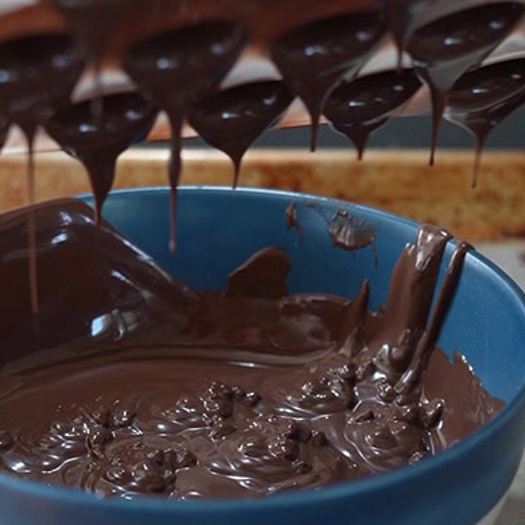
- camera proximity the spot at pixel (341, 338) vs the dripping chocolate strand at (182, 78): the dripping chocolate strand at (182, 78)
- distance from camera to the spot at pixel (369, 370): 0.613 metres
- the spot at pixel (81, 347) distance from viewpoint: 0.627 metres
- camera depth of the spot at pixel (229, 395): 0.597 metres
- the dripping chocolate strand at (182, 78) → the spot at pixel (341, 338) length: 0.207 metres
